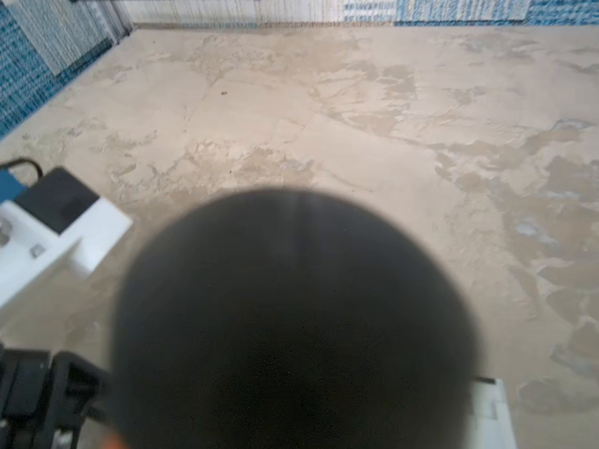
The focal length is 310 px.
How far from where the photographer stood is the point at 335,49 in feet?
1.20

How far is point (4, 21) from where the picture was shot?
0.40m

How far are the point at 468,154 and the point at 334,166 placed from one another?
0.322 feet

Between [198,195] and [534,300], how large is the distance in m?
0.23

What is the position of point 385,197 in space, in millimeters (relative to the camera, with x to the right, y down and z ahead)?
(61, -19, 239)

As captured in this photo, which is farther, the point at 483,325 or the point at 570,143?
the point at 570,143

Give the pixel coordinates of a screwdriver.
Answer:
(293, 335)

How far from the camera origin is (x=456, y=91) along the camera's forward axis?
0.967 feet

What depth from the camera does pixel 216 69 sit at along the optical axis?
38.1 centimetres

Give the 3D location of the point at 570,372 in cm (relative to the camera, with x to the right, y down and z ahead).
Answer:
(12.5, 6.4, 17.2)

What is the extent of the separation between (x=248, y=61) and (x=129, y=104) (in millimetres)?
160

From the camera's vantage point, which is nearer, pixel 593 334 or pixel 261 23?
pixel 593 334

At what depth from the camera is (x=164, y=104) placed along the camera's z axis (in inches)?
13.83

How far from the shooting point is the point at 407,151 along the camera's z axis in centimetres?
26.2

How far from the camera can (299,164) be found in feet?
0.88

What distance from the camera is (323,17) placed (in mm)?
425

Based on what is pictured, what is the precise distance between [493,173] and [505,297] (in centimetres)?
8.9

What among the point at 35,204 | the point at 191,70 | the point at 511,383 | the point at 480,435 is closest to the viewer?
the point at 35,204
